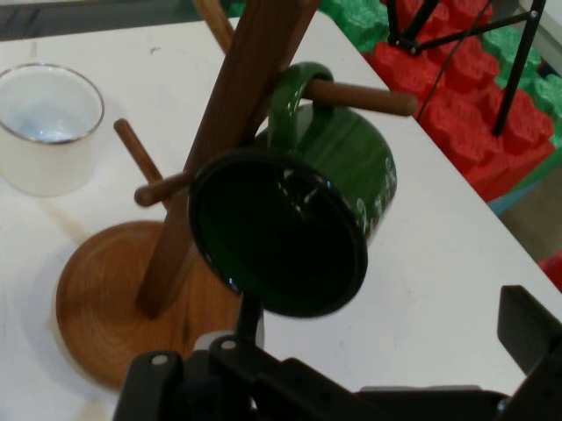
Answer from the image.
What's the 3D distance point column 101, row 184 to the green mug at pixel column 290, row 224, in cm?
Roughly 26.1 cm.
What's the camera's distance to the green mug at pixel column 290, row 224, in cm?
Its depth is about 30.5 cm.
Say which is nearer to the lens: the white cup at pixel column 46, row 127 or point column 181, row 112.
The white cup at pixel column 46, row 127, I think.
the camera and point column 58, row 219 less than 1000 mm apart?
yes
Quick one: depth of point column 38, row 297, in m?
It's 0.419 m away.
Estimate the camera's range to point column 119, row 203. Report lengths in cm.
Maybe 49.3 cm.
